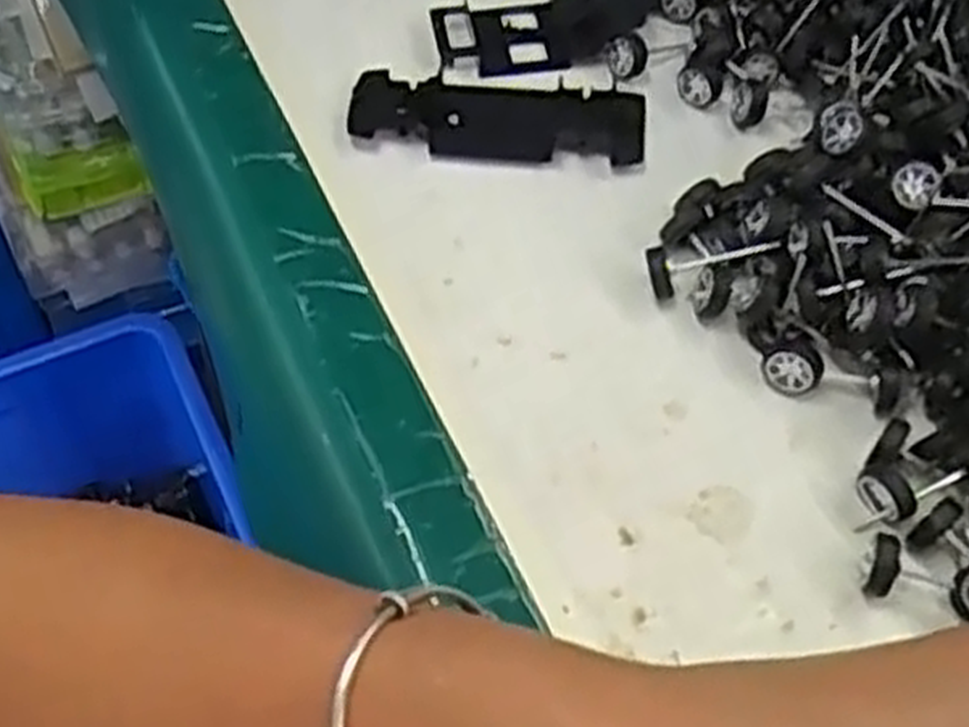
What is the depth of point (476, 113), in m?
0.500
